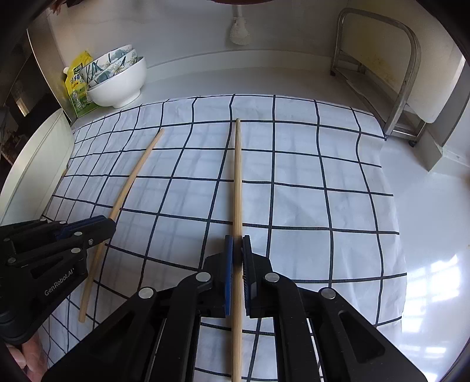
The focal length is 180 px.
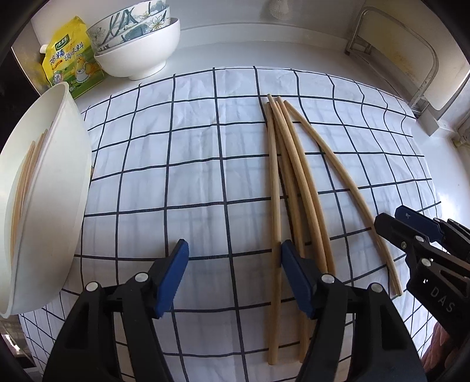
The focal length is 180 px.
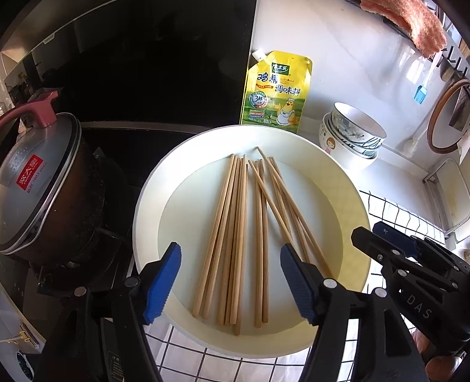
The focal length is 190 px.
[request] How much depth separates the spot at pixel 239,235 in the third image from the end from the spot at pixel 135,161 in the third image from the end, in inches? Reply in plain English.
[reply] My estimate is 2.3 inches.
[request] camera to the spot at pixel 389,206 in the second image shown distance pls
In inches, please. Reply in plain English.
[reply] It's about 5.3 inches away.
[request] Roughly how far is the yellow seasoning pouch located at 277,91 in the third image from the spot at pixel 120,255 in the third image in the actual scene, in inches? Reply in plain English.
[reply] I'd say 15.5 inches.
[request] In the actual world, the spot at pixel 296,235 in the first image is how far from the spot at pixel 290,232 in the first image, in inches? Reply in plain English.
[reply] Around 0.2 inches.
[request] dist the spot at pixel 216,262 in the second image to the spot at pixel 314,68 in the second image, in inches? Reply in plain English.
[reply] Around 12.4 inches.
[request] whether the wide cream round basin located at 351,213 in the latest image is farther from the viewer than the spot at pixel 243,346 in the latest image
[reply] yes
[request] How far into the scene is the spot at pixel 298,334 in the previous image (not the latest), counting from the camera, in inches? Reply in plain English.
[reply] 3.9 inches.
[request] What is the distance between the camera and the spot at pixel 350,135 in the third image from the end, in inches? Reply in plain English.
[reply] Somewhere near 6.0 inches.
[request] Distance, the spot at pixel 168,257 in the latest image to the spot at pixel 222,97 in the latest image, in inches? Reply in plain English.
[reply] roughly 11.3 inches
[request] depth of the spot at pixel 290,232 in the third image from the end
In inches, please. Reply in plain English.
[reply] 5.0 inches, roughly.
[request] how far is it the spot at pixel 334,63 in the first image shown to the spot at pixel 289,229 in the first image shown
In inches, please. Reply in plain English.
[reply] That's roughly 14.5 inches.
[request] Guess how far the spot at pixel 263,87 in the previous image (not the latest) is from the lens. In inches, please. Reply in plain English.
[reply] Estimated at 6.8 inches.
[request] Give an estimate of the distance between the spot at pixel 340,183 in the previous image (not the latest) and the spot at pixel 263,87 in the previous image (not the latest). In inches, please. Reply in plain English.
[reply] They're about 5.1 inches apart.
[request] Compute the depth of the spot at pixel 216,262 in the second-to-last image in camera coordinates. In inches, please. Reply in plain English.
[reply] 4.7 inches, roughly.
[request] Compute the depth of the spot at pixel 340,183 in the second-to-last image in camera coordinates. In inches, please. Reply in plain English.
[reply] Estimated at 5.6 inches.
